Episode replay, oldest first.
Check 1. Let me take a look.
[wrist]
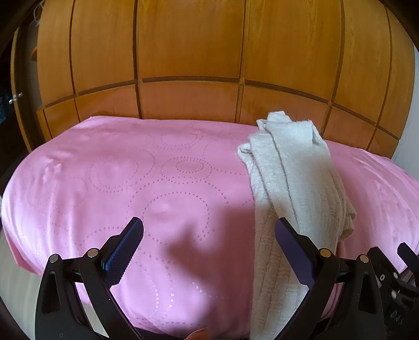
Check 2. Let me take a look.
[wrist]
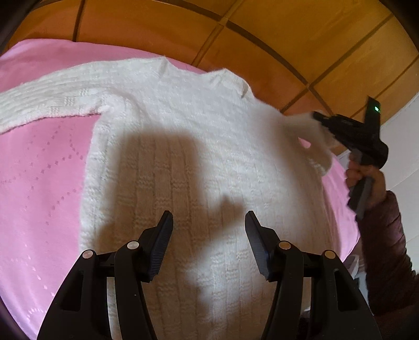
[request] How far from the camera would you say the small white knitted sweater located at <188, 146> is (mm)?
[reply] 176 mm
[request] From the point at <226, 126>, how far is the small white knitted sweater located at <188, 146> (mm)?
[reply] 89 mm
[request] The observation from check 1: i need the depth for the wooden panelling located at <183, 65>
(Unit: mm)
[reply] 368 mm
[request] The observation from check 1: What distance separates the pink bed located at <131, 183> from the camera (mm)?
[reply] 232 mm
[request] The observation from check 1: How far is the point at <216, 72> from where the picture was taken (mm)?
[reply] 377 mm
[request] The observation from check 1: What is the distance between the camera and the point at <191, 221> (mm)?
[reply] 190 mm
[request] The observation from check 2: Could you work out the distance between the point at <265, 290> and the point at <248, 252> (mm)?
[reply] 54 mm
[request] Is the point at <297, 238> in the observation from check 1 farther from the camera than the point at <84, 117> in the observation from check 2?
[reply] no
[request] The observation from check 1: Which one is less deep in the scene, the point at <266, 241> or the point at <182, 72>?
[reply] the point at <266, 241>
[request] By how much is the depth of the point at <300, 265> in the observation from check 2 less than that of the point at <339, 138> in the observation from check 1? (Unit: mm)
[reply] 408 mm
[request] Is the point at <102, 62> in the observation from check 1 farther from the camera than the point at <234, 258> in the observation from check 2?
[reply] yes
